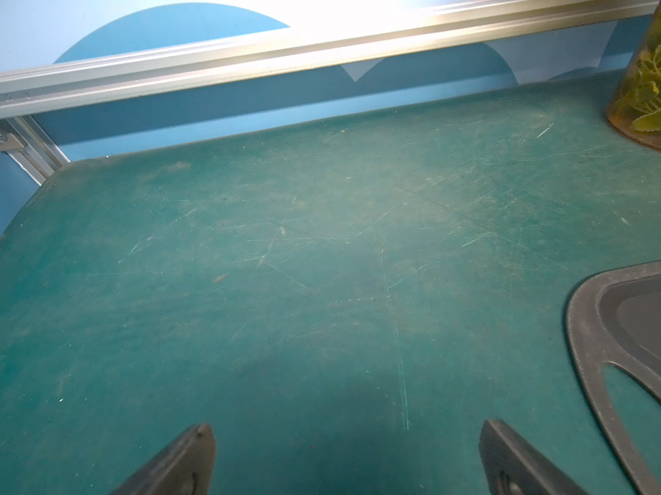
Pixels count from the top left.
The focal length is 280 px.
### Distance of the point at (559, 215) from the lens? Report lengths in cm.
20.5

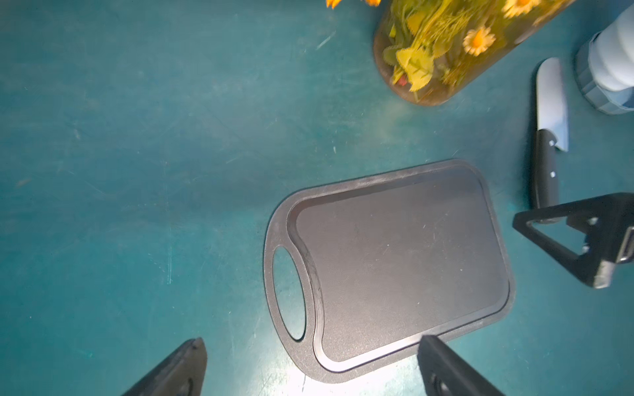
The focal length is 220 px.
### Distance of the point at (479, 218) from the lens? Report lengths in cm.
29.8

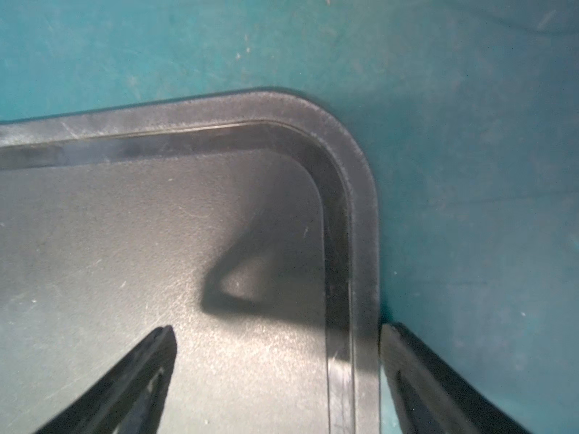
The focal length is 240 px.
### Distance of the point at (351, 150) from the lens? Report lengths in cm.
9.1

